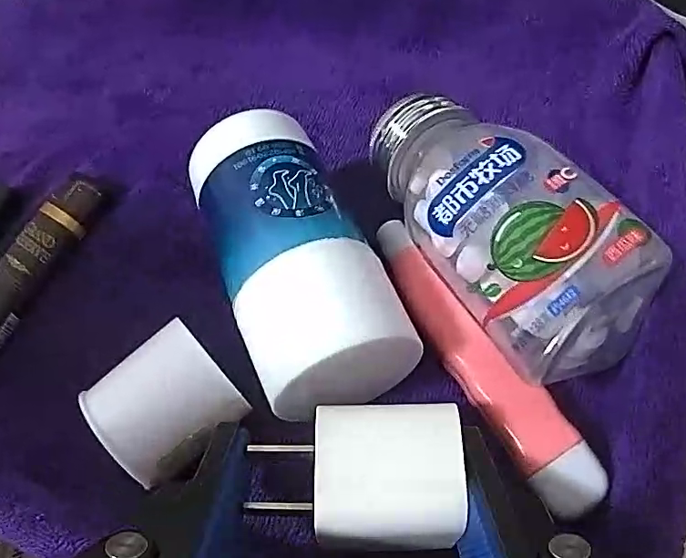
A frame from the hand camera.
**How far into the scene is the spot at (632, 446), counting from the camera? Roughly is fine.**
Depth: 10 cm.

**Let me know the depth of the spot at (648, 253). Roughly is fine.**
Roughly 10 cm from the viewpoint.

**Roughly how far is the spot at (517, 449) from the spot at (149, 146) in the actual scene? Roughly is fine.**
Roughly 16 cm in a straight line.

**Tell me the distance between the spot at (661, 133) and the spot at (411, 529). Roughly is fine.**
Close to 12 cm.

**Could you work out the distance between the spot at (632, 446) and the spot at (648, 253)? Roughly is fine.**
approx 4 cm

